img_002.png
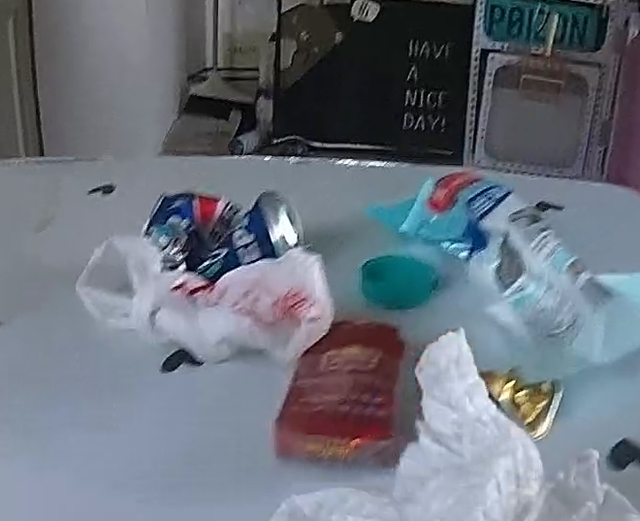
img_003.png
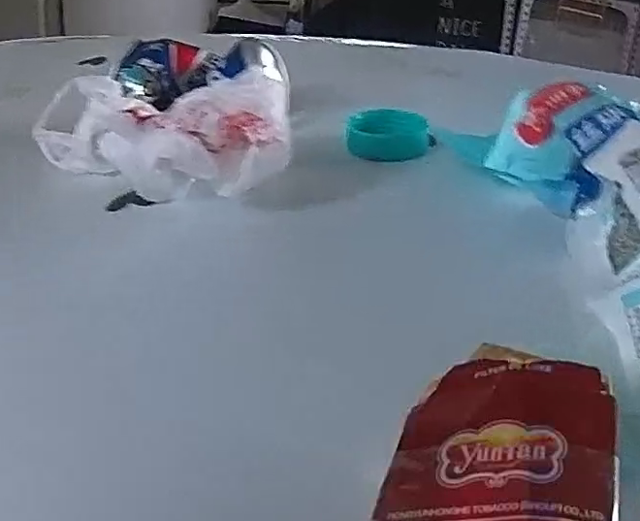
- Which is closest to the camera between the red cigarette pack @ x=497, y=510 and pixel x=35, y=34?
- The red cigarette pack @ x=497, y=510
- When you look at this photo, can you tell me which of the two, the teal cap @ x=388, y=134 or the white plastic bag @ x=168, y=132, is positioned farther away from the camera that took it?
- The teal cap
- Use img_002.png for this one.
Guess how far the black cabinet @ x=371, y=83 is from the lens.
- 2215 mm
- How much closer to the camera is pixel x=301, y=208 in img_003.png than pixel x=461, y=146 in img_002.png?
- 1858 mm
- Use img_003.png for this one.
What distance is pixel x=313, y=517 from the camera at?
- 192 mm
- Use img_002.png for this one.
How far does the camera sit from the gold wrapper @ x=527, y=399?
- 333 mm
